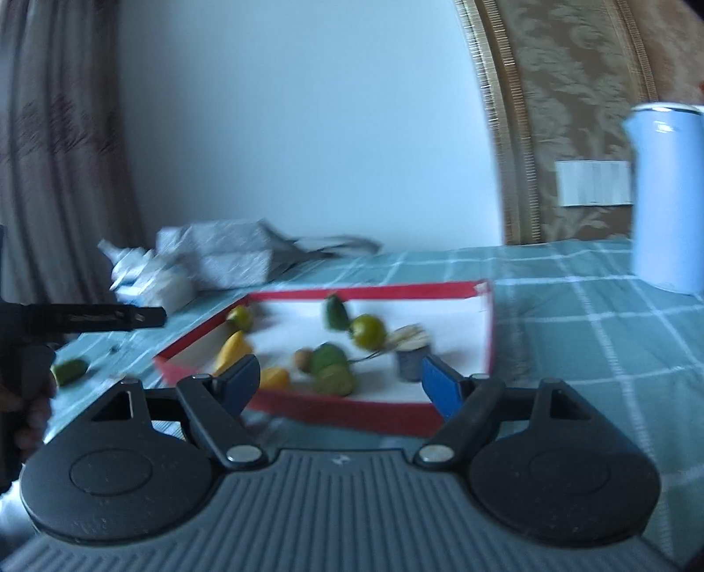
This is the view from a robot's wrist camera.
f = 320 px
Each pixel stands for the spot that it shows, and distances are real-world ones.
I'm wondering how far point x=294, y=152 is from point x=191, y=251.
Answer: Close to 38.3 cm.
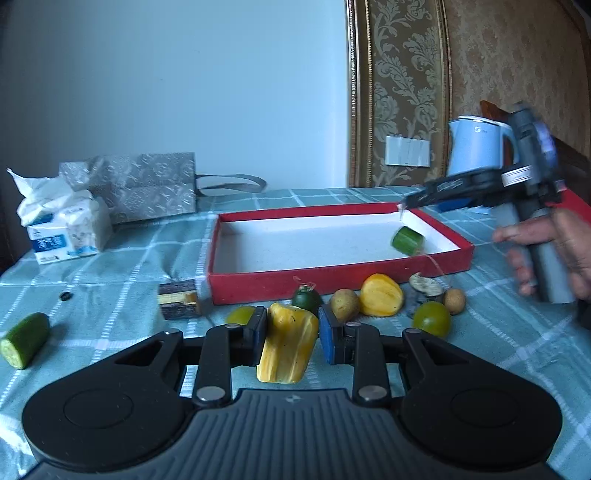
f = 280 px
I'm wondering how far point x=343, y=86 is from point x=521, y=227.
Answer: Close to 66.9 cm.
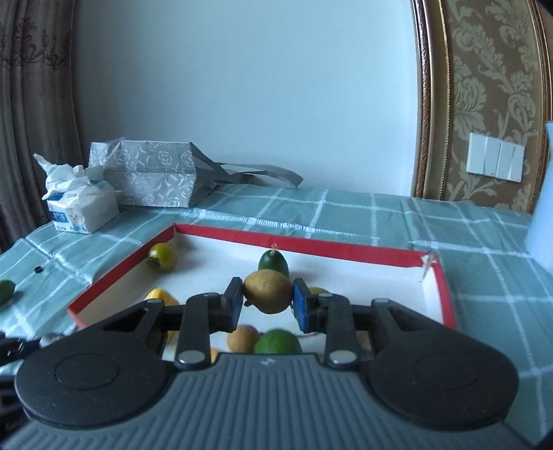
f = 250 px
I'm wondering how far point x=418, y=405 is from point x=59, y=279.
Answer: Close to 39.4 cm.
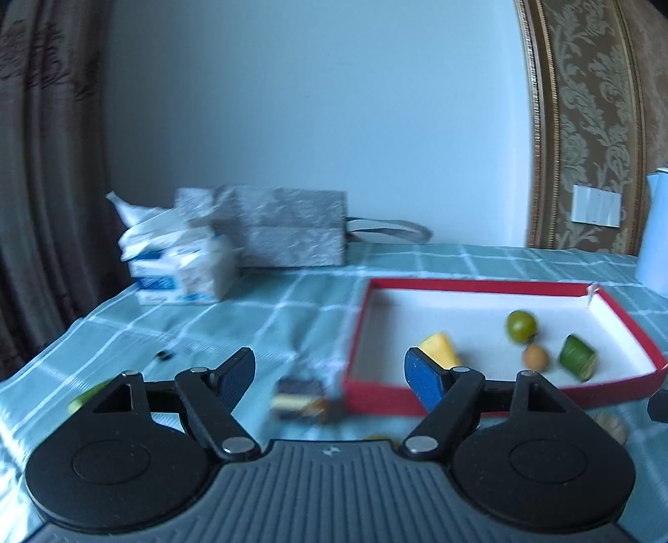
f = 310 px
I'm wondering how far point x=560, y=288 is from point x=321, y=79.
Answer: Close to 68.0 cm.
